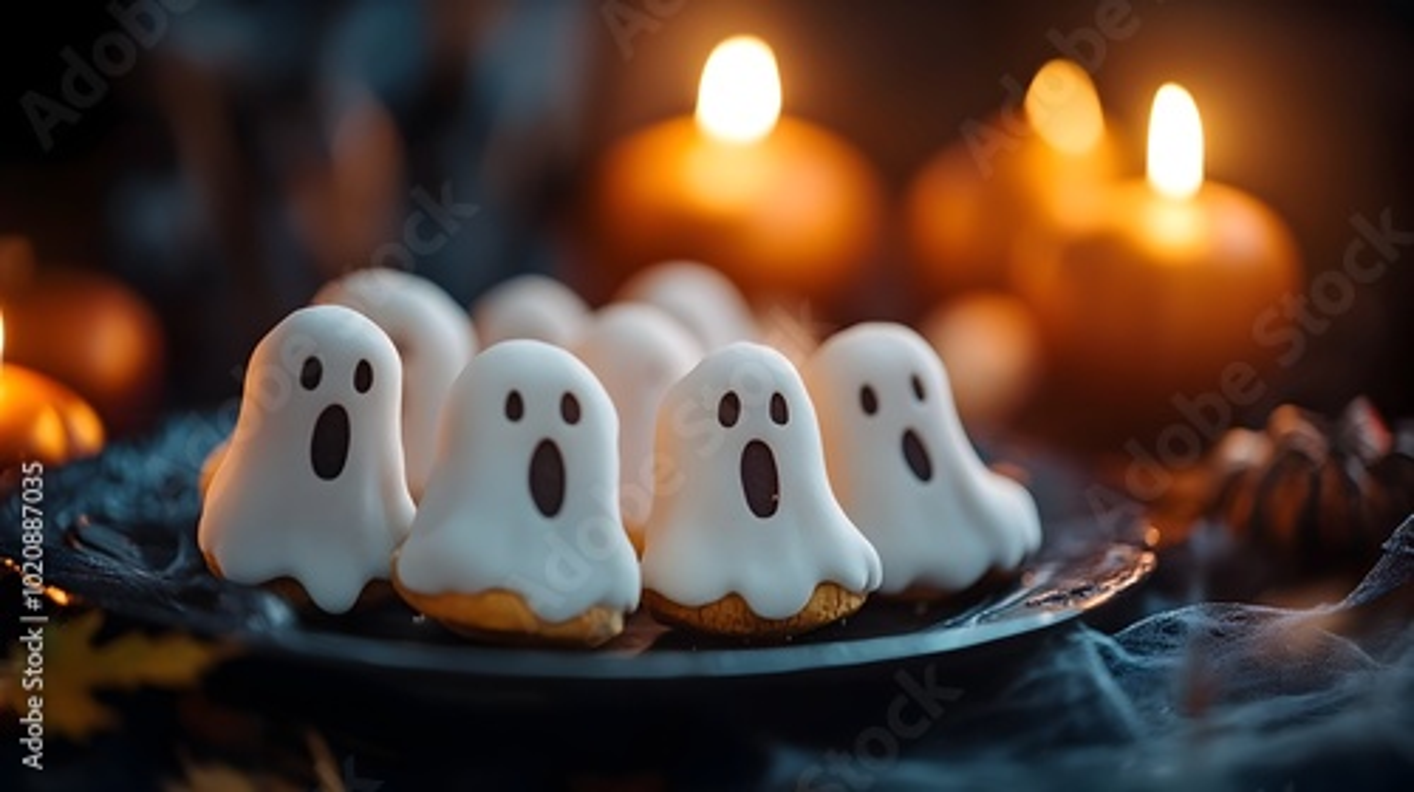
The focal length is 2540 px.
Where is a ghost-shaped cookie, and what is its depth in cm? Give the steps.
Location: (312, 462)
Edges: (295, 581), (337, 306)
Apparent size = sqrt((337 - 295)^2 + (581 - 306)^2) = 278 px
Real size: about 5.9 cm
Distance from the camera = focal length * real size / apparent size = 2540 * 5.9 / 278 = 53.9 cm
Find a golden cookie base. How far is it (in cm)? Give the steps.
Location: (510, 618)
Edges: (394, 586), (620, 632)
Apparent size = sqrt((620 - 394)^2 + (632 - 586)^2) = 231 px
Real size: about 4.7 cm
Distance from the camera = focal length * real size / apparent size = 2540 * 4.7 / 231 = 51.7 cm
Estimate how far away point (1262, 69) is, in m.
0.785
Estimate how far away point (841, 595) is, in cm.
53.4
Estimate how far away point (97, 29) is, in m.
0.763
